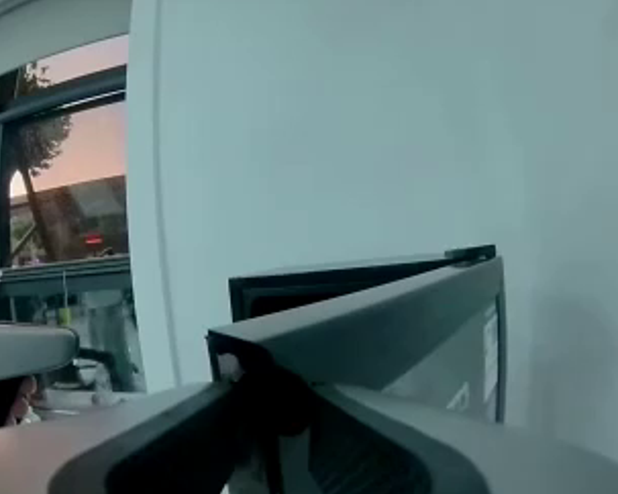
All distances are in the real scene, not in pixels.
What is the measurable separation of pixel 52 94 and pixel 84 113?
18.0cm

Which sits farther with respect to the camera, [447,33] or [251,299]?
[447,33]

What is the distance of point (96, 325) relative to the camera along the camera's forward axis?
1142 mm

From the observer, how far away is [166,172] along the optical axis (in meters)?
0.823

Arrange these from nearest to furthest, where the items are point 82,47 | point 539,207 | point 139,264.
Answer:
point 539,207 → point 139,264 → point 82,47

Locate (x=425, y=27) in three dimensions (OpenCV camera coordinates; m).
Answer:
(0.401, -0.723, 0.873)

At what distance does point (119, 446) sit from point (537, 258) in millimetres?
852

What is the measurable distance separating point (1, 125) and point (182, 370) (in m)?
1.476

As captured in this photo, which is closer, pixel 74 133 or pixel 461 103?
pixel 461 103

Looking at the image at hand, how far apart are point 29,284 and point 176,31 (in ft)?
3.932

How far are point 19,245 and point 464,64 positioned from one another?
1.907m

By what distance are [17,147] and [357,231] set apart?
5.347ft

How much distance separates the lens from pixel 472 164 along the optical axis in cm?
83.5

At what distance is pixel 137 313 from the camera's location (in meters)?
0.790

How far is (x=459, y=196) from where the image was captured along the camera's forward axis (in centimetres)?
85.1

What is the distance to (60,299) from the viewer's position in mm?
1069

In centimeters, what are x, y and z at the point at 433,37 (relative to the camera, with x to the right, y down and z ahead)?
(42.4, -68.5, 87.6)

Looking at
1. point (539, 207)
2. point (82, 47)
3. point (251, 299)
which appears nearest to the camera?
point (251, 299)

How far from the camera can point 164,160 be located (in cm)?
82.4

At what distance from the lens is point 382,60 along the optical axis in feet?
2.825

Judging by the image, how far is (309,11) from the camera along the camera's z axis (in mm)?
861

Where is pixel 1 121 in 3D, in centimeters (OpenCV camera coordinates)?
(-147.0, -60.5, 100.3)
